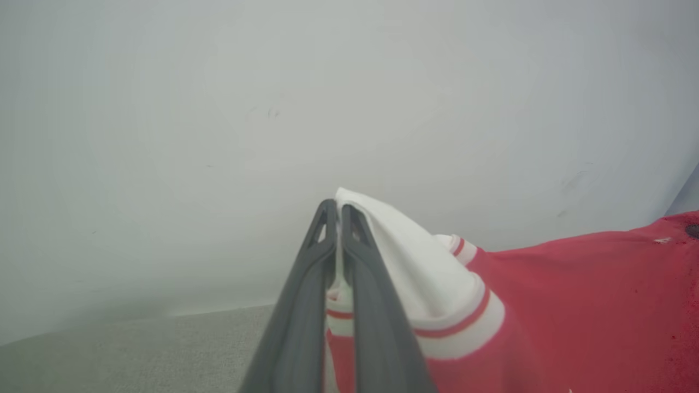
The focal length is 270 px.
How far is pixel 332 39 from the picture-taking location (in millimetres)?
409

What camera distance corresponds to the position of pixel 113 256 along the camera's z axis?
0.506 metres

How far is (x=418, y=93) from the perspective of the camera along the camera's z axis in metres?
0.467

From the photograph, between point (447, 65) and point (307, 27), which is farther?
point (447, 65)

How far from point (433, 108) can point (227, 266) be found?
0.512 meters

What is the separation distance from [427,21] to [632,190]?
719 millimetres

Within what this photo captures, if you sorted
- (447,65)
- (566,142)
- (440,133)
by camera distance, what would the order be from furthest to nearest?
(566,142)
(440,133)
(447,65)

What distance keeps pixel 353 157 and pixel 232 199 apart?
0.236 meters

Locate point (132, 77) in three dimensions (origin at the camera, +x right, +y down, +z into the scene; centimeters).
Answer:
(-31.8, -16.2, 38.7)

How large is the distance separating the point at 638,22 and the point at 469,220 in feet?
1.580

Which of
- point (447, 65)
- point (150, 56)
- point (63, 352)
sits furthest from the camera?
point (447, 65)

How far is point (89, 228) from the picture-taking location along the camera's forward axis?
1.559 ft

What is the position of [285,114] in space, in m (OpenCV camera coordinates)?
(-0.101, -0.120, 0.445)

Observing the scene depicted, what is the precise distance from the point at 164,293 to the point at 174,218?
15.5cm

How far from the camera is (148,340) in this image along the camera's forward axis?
324mm

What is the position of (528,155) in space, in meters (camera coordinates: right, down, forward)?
(0.386, -0.065, 0.561)

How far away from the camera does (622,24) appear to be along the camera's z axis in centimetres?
44.7

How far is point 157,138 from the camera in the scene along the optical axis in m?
0.429

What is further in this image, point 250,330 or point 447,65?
point 447,65

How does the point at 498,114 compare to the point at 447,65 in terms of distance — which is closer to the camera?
the point at 447,65

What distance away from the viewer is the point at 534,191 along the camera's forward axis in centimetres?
60.5

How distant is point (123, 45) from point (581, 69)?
0.788m

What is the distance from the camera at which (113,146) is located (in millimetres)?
423
